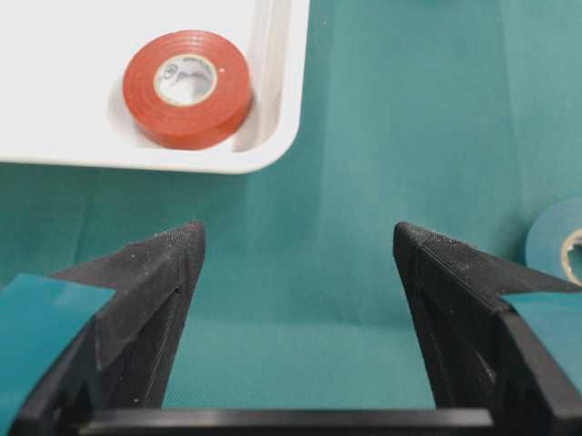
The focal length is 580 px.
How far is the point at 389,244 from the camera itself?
0.993 feet

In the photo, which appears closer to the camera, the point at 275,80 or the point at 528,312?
the point at 528,312

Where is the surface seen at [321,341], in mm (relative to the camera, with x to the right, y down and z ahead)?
(19, 62, 283)

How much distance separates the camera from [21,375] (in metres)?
0.080

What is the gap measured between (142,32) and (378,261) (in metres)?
0.209

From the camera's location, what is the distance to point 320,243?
304 mm

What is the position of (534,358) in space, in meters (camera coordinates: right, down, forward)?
(0.038, 0.022, 0.088)

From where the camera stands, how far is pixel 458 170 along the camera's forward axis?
1.048 ft

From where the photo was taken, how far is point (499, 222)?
0.306 meters

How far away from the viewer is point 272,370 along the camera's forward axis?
0.278 metres

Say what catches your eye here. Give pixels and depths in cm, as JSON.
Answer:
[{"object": "red tape", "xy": [188, 88], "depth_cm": 34.8}]

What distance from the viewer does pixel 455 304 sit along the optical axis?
11.8 centimetres

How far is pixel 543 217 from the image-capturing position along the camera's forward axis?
29.0 centimetres

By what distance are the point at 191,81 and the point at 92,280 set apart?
25.7 cm

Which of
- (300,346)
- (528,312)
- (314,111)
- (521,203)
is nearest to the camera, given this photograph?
(528,312)

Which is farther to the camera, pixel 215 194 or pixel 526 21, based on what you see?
pixel 526 21

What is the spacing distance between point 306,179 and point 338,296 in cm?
6.9

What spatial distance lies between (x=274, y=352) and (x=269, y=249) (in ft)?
0.178
